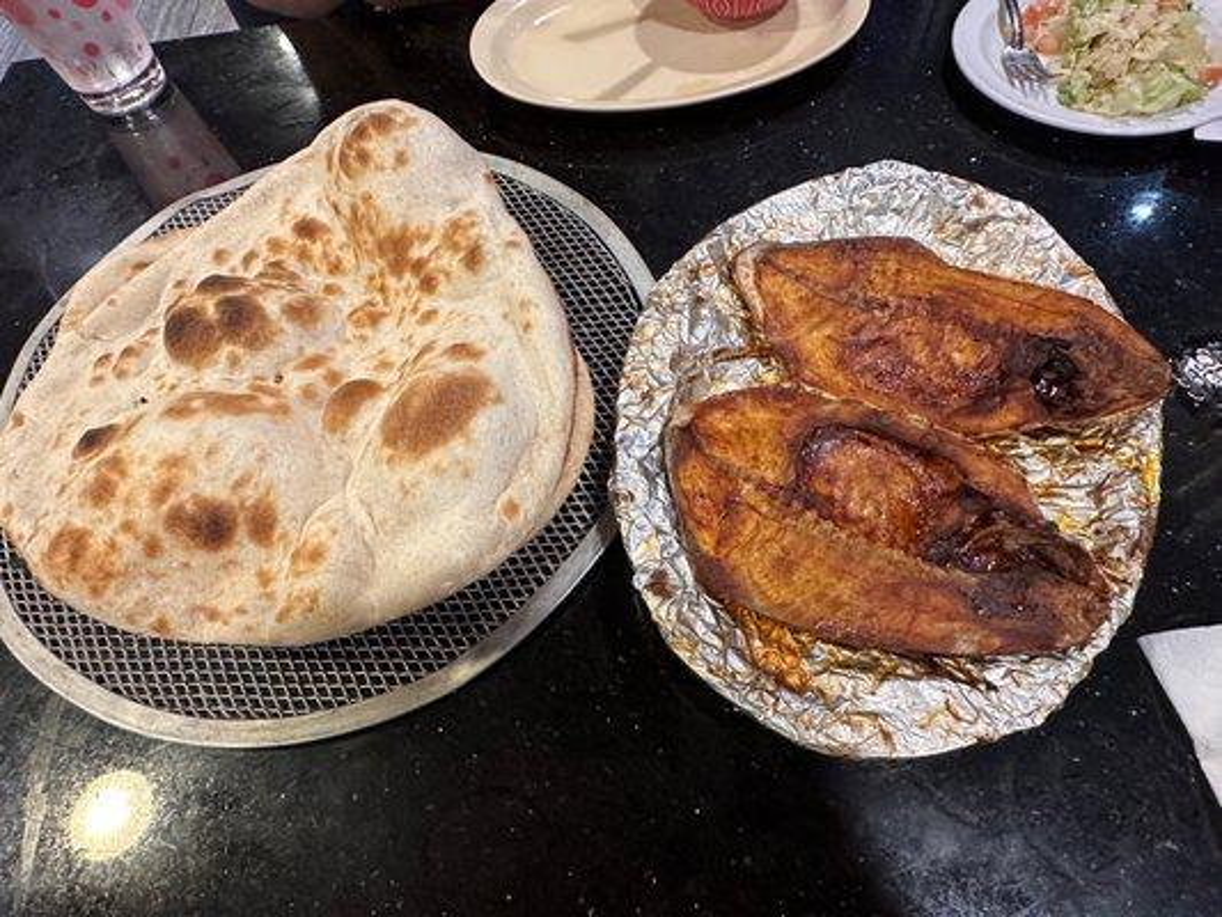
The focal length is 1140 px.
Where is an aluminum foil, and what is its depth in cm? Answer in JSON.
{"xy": [1053, 468], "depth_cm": 55.8}
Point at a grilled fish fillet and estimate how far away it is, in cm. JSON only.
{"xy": [874, 530], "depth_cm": 52.0}
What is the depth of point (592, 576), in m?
0.586
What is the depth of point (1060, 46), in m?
0.732
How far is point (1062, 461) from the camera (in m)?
0.558
